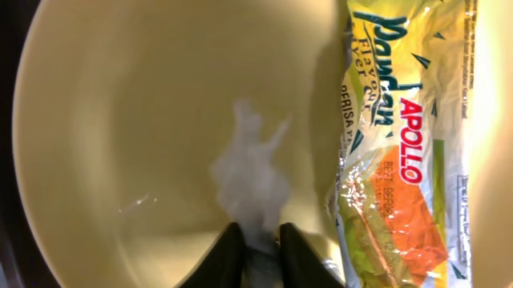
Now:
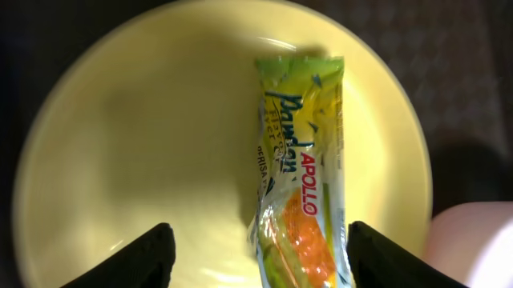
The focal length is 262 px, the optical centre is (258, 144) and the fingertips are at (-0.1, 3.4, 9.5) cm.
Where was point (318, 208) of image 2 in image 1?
[424, 174]
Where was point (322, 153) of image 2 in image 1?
[435, 97]
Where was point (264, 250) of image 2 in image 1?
[346, 221]
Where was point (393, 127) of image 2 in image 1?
out of view
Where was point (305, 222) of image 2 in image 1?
[403, 191]
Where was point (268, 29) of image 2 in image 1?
out of view
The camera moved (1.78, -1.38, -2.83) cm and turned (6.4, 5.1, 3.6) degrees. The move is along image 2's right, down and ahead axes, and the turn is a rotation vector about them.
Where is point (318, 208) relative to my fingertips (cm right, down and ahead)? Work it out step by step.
In image 1: (424, 174)
Lens distortion: small
Corrected for the turn = (424, 174) rotated by (-6.4, -5.1, -3.6) degrees = (398, 192)
Shift in x = 398 − 318 = 80 px
Pixels from centre = 398 − 258 = 140 px
Depth = (focal length × move right − pixels from centre × move ahead) ÷ shift = (262 × 1.78 − 140 × (-2.83)) ÷ 80 = (466.36 − (-396.2)) ÷ 80 = 862.56 ÷ 80 = 10.8 cm
Right of the camera = (x − centre x) × depth ÷ focal length = (318 − 258) × 10.8 ÷ 262 = 2.5 cm
Down from the camera = (y − centre y) × depth ÷ focal length = (208 − 144) × 10.8 ÷ 262 = 2.6 cm
From the fingertips = (right, down, depth) − fingertips = (2.5, 2.6, 10.8) − (-0.1, 3.4, 9.5) = (2.6, -0.8, 1.3) cm
Between the fingers? maybe
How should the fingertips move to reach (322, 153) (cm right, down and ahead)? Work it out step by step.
In image 1: (435, 97)
Lens distortion: small
Corrected for the turn = (435, 97) rotated by (-6.4, -5.1, -3.6) degrees = (398, 119)
Shift in x = 398 − 322 = 76 px
Pixels from centre = 398 − 258 = 140 px
Depth = (focal length × move right − pixels from centre × move ahead) ÷ shift = (262 × 1.78 − 140 × (-2.83)) ÷ 76 = (466.36 − (-396.2)) ÷ 76 = 862.56 ÷ 76 = 11.3 cm
Right of the camera = (x − centre x) × depth ÷ focal length = (322 − 258) × 11.3 ÷ 262 = 2.8 cm
Down from the camera = (y − centre y) × depth ÷ focal length = (153 − 144) × 11.3 ÷ 262 = 0.4 cm
From the fingertips = (right, down, depth) − fingertips = (2.8, 0.4, 11.3) − (-0.1, 3.4, 9.5) = (2.9, -3.0, 1.8) cm
Between the fingers? no
